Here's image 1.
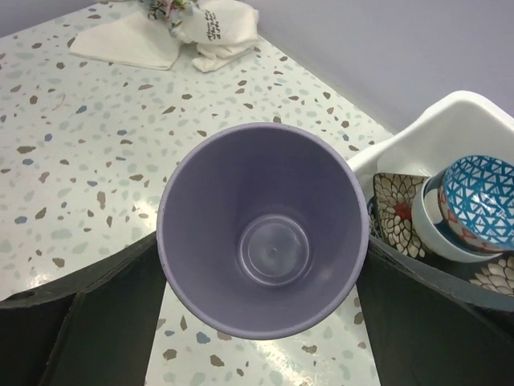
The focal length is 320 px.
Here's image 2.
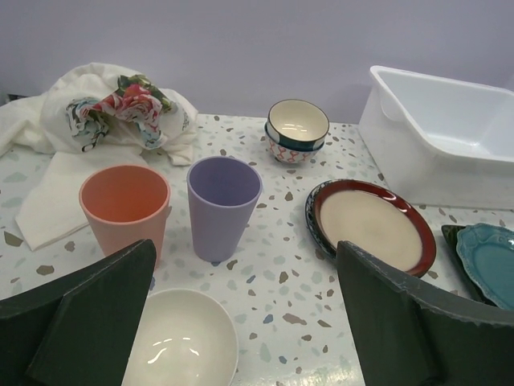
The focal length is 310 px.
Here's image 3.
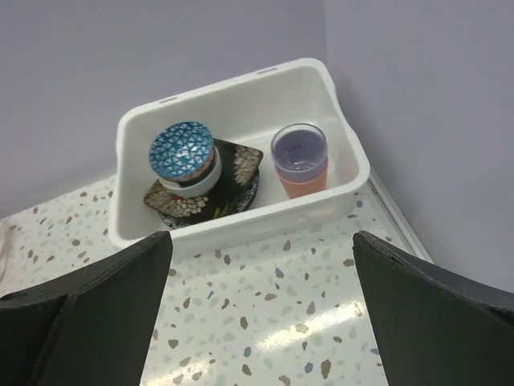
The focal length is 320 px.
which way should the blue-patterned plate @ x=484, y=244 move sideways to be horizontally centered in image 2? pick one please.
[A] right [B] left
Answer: B
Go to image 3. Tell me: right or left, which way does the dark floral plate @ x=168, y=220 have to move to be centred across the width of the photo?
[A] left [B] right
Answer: B
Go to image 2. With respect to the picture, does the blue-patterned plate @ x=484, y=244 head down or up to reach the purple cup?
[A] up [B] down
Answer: A
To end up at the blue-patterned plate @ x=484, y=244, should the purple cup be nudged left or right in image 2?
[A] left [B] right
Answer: B
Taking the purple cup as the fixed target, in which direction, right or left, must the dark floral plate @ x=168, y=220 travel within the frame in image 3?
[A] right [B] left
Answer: A
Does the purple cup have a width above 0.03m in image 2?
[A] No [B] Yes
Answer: B
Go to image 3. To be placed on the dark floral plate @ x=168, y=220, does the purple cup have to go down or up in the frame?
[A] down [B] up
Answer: A
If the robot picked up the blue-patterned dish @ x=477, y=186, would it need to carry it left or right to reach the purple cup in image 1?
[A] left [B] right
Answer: A
